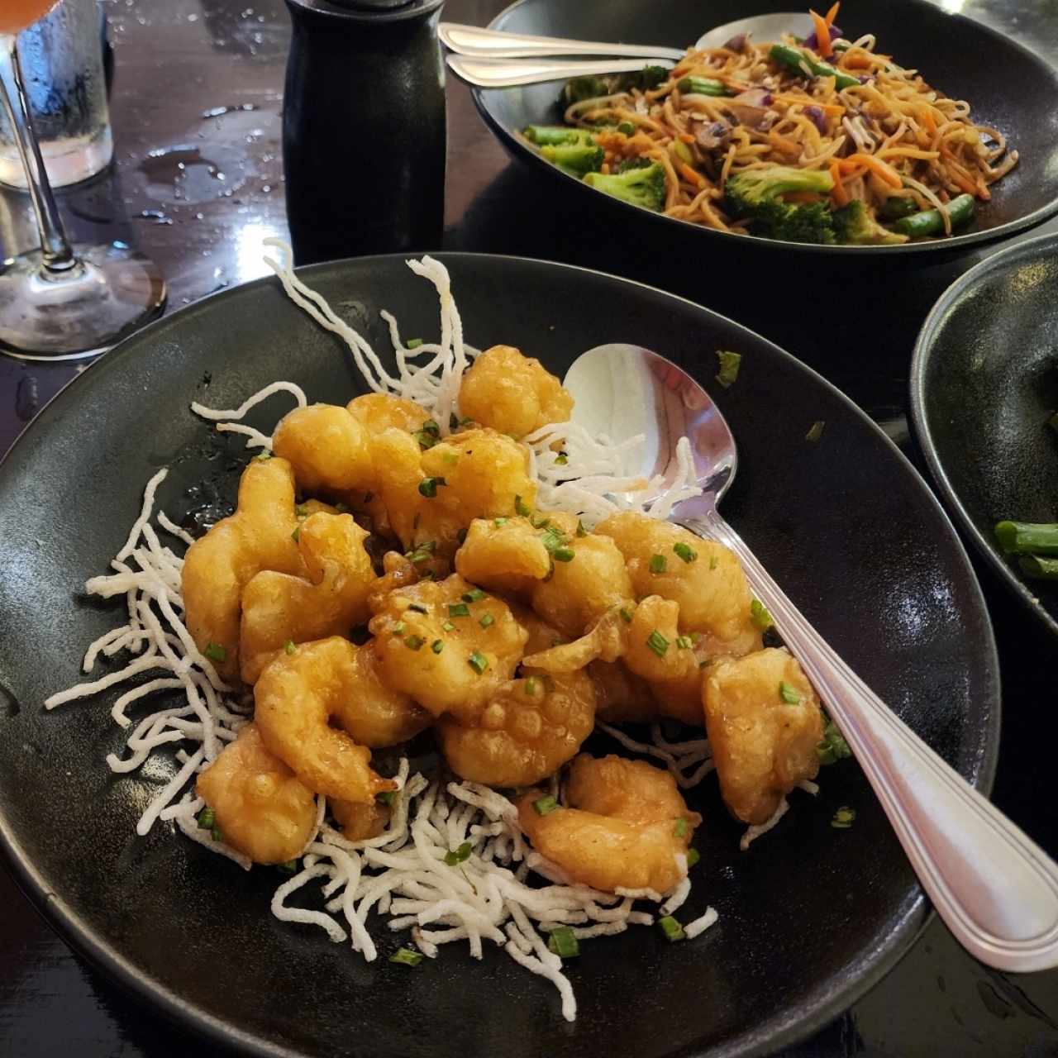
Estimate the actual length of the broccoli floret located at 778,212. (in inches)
Looks like 1.9 inches.
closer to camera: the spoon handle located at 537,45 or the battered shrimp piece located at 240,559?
The battered shrimp piece is in front.
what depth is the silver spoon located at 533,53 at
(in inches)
Approximately 25.1 inches.
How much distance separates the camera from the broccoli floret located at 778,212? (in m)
The broccoli floret located at 778,212 sits about 0.598 meters away.
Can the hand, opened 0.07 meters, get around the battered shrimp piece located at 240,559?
yes
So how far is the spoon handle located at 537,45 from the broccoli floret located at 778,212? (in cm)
My estimate is 13.5 centimeters.
